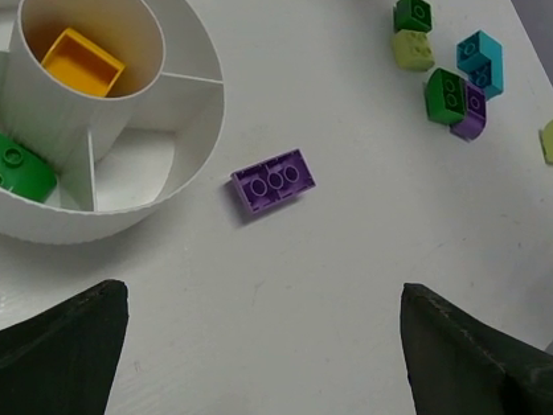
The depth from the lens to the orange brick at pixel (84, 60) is 0.263 m.
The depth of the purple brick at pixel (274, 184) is 0.386 m.
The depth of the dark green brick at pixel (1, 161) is 0.259 m.
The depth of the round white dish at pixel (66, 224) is 0.237 m.
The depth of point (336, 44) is 0.487 m.
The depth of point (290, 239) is 0.397 m.
